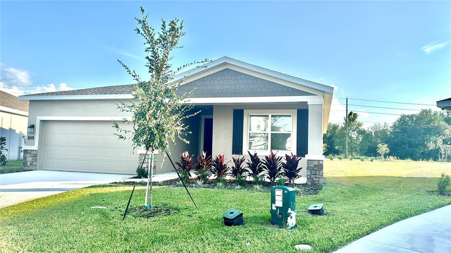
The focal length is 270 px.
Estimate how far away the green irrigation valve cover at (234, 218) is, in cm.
437.9
